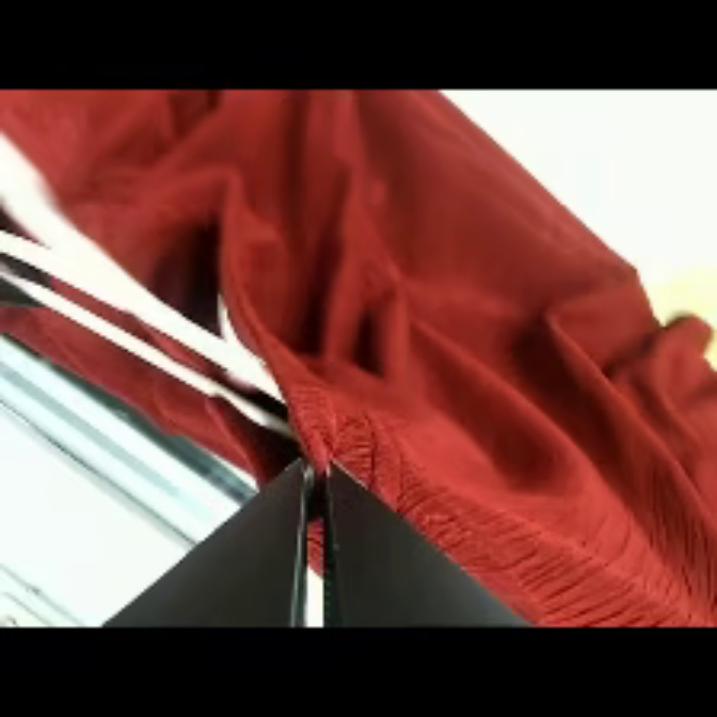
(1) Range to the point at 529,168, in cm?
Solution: 42.4 cm.
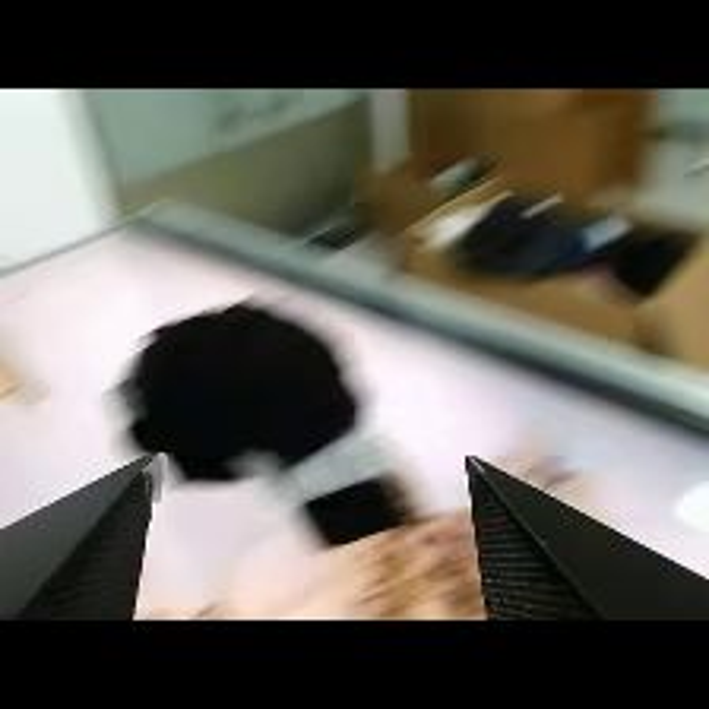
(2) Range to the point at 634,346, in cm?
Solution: 106.5 cm.
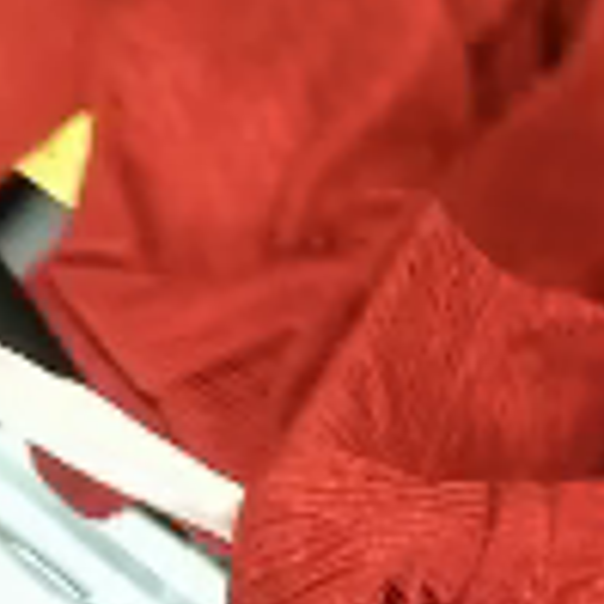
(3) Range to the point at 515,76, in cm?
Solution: 41.8 cm.
